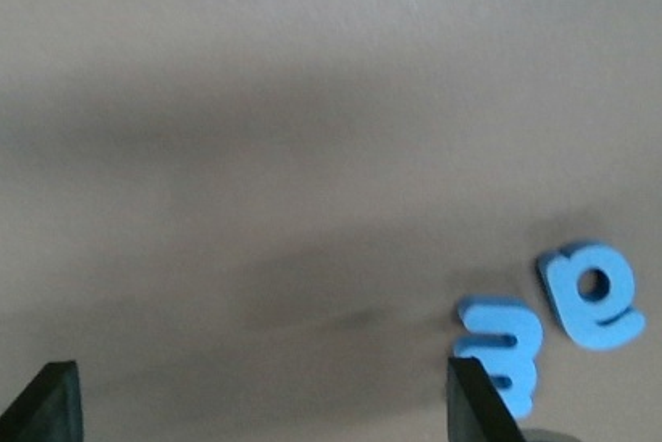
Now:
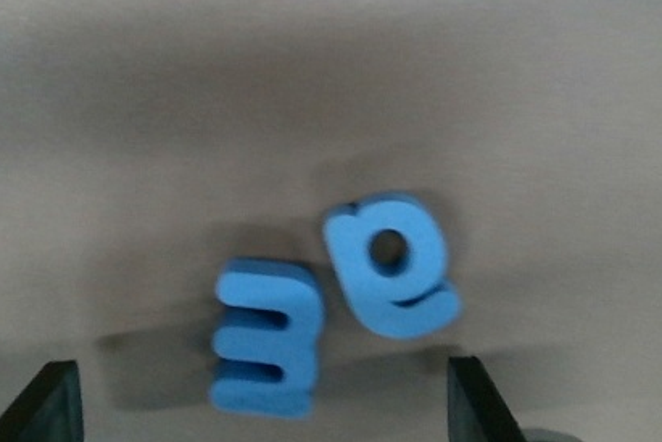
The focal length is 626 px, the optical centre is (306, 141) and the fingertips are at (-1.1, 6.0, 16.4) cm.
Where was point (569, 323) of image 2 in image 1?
out of view
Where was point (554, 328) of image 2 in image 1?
out of view
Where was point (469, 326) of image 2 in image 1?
[651, 338]
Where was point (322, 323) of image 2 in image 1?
[541, 341]
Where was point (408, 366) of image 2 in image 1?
[606, 371]
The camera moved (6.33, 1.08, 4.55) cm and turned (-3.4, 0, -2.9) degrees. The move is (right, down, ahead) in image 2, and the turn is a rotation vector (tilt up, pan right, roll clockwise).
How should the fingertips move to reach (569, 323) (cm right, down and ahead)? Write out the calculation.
Same point in image 1: out of view, so can't triangulate
Estimated depth ≈ 14.4 cm
Right of the camera = (x - centre x) · depth / focal length = (569 - 306) · 14.4 / 626 = 6.0 cm
Down from the camera = (y - centre y) · depth / focal length = (323 - 141) · 14.4 / 626 = 4.2 cm
Offset = (right, down, depth) - fingertips = (6.0, 4.2, 14.4) - (-1.1, 6.0, 16.4) = (7.1, -1.8, -2.0) cm
If I closed now, would that point be between the fingertips? no
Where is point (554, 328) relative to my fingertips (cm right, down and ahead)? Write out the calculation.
Same point in image 1: out of view, so can't triangulate
Estimated depth ≈ 14.5 cm
Right of the camera = (x - centre x) · depth / focal length = (554 - 306) · 14.5 / 626 = 5.7 cm
Down from the camera = (y - centre y) · depth / focal length = (328 - 141) · 14.5 / 626 = 4.3 cm
Offset = (right, down, depth) - fingertips = (5.7, 4.3, 14.5) - (-1.1, 6.0, 16.4) = (6.8, -1.7, -1.9) cm
If I closed now, would that point be between the fingertips? no
